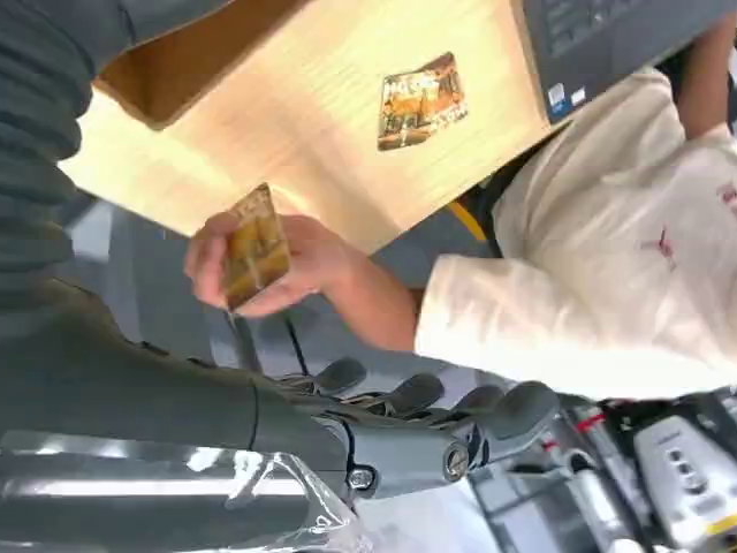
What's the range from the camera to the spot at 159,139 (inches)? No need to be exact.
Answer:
15 in
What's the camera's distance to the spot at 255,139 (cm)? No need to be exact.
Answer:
40 cm
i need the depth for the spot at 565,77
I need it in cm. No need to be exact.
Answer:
44 cm
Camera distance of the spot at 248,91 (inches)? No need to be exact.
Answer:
14 in
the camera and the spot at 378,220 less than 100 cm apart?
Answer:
Yes
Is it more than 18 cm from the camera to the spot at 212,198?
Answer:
Yes
